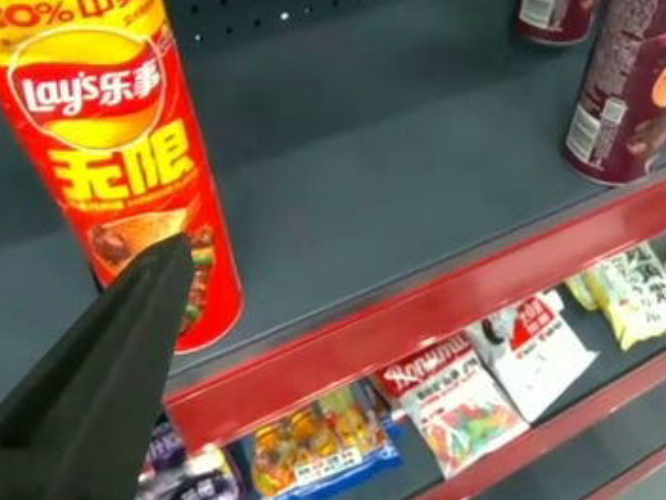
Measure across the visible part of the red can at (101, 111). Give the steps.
Physical size ≈ 6.5 cm
Edges: (29, 155), (180, 66)
Apparent size = √((180 - 29)² + (155 - 66)²) = 175 px
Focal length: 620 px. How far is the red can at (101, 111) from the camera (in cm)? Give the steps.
Depth = focal length · physical size / apparent size = 620 · 6.5 / 175 = 23.0 cm
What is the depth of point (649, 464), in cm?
119.4
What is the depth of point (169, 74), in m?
0.225
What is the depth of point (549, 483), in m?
1.133
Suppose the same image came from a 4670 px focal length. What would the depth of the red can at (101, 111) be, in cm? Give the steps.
Depth = focal length · physical size / apparent size = 4670 · 6.5 / 175 = 173.5 cm
